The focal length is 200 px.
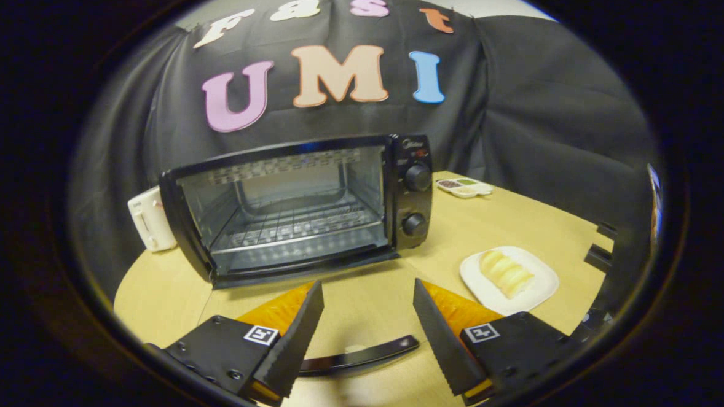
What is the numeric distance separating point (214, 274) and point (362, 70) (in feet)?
2.70

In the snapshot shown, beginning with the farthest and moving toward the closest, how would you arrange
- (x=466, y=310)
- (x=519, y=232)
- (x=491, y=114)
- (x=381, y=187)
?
(x=491, y=114) > (x=519, y=232) > (x=381, y=187) > (x=466, y=310)

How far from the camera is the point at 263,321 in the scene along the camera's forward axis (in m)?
0.08

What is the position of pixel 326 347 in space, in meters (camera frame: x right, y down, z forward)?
(-0.043, 0.181, 0.164)

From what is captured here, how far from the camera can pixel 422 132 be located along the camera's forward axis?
2.544ft

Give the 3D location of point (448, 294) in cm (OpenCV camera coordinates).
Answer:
(5.5, 6.8, 10.9)

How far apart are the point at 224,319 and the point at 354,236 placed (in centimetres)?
24.2

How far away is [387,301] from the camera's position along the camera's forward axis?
22.6 cm

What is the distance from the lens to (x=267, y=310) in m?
0.09

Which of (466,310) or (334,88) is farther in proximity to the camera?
(334,88)

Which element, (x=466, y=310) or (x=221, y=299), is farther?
(x=221, y=299)

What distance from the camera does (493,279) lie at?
21.2 cm

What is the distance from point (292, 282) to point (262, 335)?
225mm

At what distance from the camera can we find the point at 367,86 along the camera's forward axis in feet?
2.11

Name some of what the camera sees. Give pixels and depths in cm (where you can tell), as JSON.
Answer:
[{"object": "white plate", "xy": [543, 286]}, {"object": "toaster oven", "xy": [294, 206], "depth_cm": 40.3}]

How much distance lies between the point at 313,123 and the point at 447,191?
0.53 metres

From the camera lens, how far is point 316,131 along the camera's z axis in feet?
2.21

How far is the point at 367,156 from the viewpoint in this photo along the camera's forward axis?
0.915 ft
